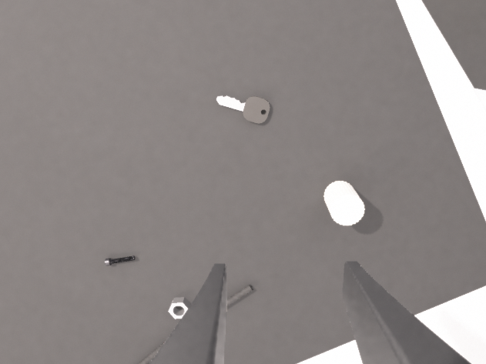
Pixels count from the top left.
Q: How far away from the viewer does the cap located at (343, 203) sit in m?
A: 0.288 meters
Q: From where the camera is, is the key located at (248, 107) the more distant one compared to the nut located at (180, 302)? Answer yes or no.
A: No
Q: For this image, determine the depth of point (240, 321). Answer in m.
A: 0.360 meters
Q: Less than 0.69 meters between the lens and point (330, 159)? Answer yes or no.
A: Yes
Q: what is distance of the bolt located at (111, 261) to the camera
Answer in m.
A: 0.340 meters
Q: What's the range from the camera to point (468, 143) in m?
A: 0.304 meters
